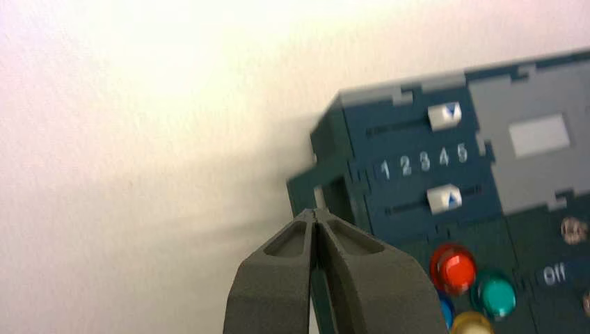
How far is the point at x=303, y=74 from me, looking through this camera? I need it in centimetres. 28.8 centimetres or so.
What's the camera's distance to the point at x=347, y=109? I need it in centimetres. It's roughly 20.8 centimetres from the lens.
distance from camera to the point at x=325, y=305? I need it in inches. It's about 7.7 inches away.
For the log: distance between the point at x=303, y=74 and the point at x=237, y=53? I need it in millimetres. Close to 65 millimetres.
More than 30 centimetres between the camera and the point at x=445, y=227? nope
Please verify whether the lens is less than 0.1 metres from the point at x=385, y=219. nope
